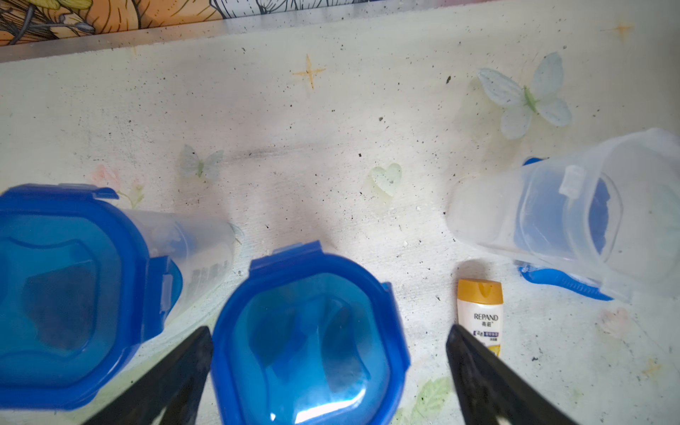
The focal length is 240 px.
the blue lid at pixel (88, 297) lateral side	Left
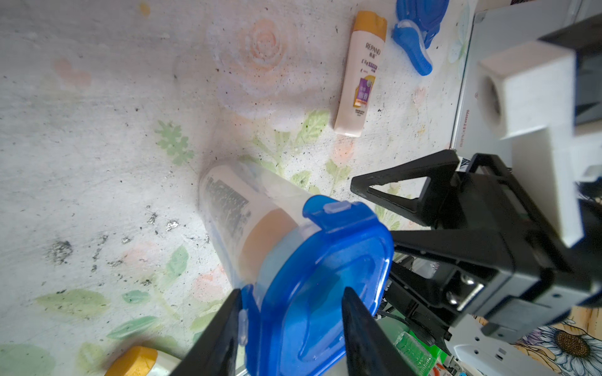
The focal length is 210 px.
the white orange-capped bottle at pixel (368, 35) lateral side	Right
